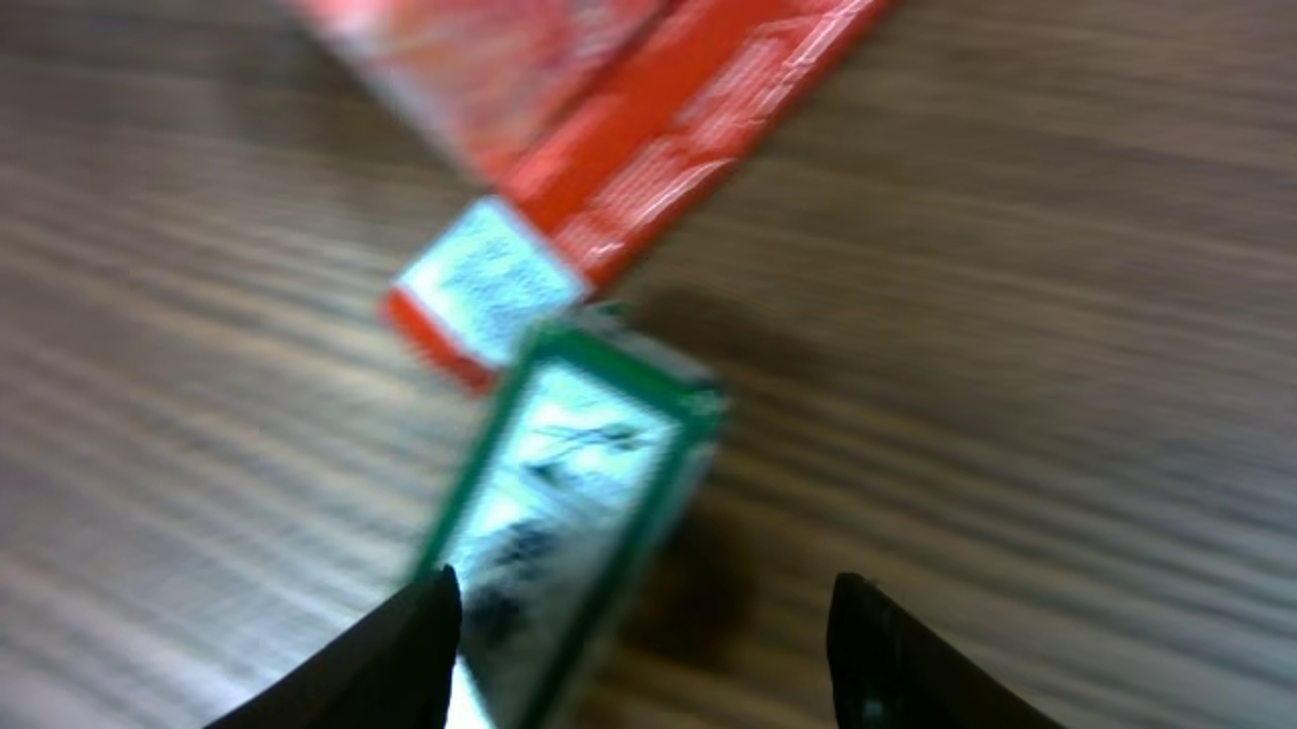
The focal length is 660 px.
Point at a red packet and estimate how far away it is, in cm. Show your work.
Position in the image: (673, 114)
Endpoints: (581, 101), (685, 206)
Size in the image = sqrt((685 - 581)^2 + (206 - 101)^2) = 148 px
True size ≈ 2.8 cm
Distance = focal length * true size / size in the image = 660 * 2.8 / 148 = 12.5 cm
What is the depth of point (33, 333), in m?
0.152
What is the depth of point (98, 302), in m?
0.150
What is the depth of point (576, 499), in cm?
9.8
